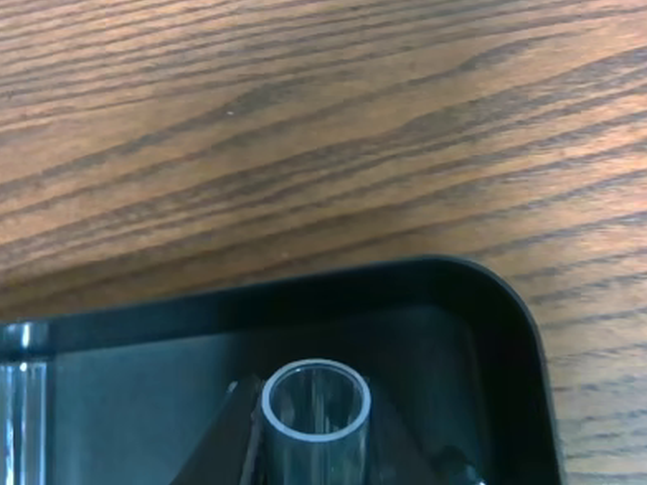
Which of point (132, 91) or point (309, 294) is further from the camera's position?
point (132, 91)

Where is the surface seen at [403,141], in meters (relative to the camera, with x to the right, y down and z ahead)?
(0.025, -0.032, 0.171)

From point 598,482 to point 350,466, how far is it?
0.340ft

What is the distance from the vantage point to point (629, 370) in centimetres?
14.8

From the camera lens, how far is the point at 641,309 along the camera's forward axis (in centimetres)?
15.0

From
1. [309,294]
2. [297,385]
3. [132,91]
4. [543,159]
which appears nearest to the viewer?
[297,385]

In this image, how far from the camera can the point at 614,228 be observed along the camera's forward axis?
15.4cm

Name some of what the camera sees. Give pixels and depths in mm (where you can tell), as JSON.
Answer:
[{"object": "tray", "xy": [515, 358], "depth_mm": 128}, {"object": "clear glass test tube", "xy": [317, 411]}]

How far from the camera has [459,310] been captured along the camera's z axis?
14.9cm

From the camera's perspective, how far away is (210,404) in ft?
0.536

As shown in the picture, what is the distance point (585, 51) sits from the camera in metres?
0.166

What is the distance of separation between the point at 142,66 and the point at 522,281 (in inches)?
5.77

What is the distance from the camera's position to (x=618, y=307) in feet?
0.495

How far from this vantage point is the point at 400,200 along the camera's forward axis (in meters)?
0.167

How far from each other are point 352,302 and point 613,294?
7.3cm

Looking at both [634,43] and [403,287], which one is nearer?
[403,287]

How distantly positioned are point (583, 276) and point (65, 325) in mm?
147

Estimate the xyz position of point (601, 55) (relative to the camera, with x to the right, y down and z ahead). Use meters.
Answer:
(0.084, -0.057, 0.165)
